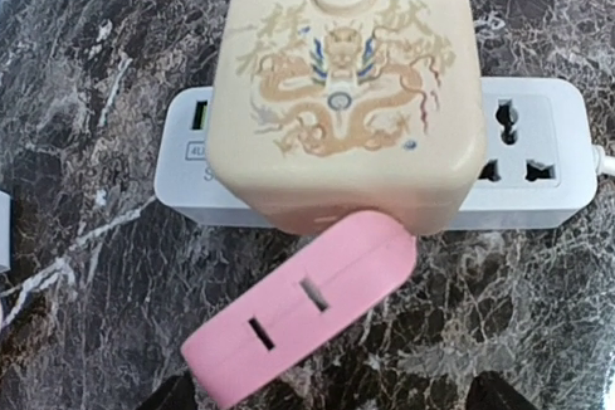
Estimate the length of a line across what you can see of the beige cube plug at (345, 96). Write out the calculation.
Real size ≈ 5.4 cm
Endpoints: (213, 96), (481, 96)
Size in the image = 481 - 213 = 268 px
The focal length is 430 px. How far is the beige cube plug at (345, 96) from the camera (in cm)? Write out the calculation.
Distance from the camera = focal length * real size / size in the image = 430 * 5.4 / 268 = 8.7 cm
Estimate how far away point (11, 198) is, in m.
0.204
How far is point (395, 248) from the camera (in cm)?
7.8
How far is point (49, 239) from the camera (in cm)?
18.9
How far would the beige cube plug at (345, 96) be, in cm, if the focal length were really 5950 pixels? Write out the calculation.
Distance from the camera = focal length * real size / size in the image = 5950 * 5.4 / 268 = 119.9 cm
